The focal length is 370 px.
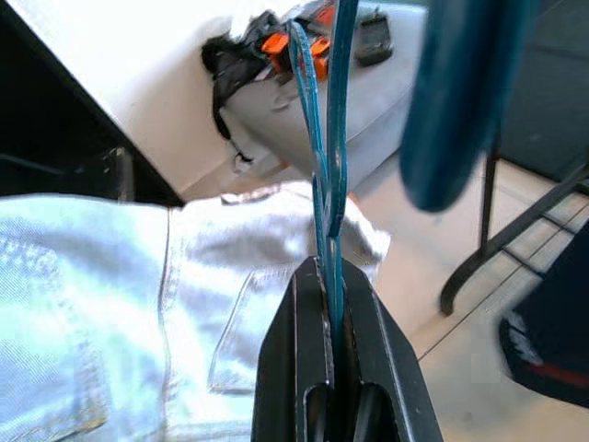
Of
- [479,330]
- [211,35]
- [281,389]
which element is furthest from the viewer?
[211,35]

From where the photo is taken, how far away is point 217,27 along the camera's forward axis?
1.05 meters

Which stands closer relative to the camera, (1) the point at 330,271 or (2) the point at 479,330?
(1) the point at 330,271

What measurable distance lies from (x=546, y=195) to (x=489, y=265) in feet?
0.60

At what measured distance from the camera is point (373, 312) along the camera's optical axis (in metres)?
0.08

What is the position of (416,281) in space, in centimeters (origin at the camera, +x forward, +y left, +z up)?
(83.6, -26.7, -15.2)

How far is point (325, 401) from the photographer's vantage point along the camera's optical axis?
0.06 meters

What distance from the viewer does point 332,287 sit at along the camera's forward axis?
3.13 inches

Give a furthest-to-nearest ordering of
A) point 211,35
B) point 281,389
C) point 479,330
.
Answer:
point 211,35 > point 479,330 > point 281,389

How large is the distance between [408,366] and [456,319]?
800 mm

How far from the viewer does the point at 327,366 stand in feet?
0.22

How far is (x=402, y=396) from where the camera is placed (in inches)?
2.48

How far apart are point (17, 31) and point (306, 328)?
1105 millimetres

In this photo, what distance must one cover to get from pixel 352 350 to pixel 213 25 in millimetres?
1143

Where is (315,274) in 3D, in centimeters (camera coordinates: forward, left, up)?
(8.9, -0.4, -1.5)

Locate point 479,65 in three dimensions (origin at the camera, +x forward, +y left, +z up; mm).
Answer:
(71, -35, 28)

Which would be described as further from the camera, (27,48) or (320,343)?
(27,48)

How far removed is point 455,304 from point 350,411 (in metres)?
0.81

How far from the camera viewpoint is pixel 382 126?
0.89 m

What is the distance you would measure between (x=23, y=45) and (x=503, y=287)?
1218mm

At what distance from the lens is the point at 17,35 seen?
85.9 cm

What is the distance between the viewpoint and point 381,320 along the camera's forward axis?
7.6 centimetres

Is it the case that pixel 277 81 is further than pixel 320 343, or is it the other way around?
pixel 277 81
